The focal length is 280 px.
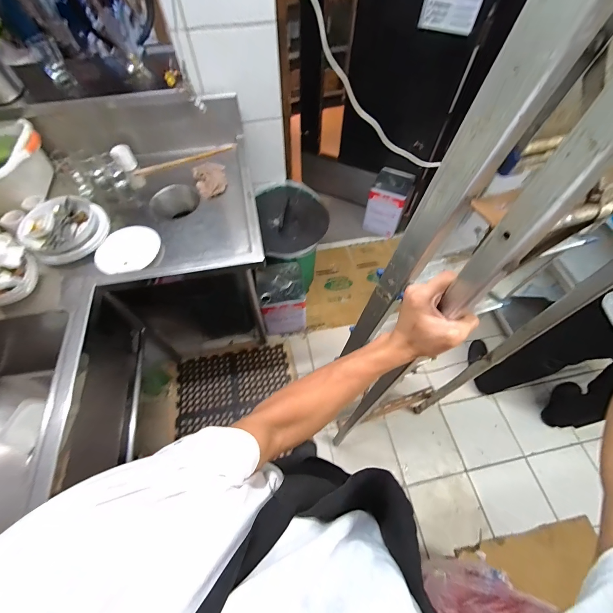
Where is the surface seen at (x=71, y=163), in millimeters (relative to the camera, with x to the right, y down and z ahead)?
(-904, -551, 1071)

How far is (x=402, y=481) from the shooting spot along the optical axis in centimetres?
132.5

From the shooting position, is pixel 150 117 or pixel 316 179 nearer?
pixel 150 117

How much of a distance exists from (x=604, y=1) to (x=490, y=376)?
156.1 cm

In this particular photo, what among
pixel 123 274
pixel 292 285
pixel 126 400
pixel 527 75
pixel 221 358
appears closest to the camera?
pixel 527 75

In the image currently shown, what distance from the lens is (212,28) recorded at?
3.233ft

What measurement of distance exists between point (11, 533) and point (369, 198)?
2043 millimetres

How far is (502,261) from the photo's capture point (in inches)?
9.83

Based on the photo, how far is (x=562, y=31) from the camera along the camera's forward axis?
0.567 ft

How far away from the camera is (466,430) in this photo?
4.443 feet

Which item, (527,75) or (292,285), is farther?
(292,285)

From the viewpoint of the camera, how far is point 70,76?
1.066 metres

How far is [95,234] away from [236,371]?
0.918 meters

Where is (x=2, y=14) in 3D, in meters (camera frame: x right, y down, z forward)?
(-1.517, -1.459, 1.389)

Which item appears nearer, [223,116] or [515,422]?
[223,116]

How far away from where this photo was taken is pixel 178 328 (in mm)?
1471

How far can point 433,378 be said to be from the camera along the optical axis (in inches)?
57.34

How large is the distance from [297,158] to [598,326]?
1959 mm

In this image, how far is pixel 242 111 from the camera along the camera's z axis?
127.1cm

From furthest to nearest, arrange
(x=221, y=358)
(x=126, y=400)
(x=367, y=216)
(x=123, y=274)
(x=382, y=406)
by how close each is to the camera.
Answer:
(x=367, y=216) > (x=221, y=358) > (x=382, y=406) > (x=126, y=400) > (x=123, y=274)

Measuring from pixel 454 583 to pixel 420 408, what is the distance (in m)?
0.625

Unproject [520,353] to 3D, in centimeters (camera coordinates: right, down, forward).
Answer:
(94.4, 20.7, 122.8)

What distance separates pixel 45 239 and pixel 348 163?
1810 mm
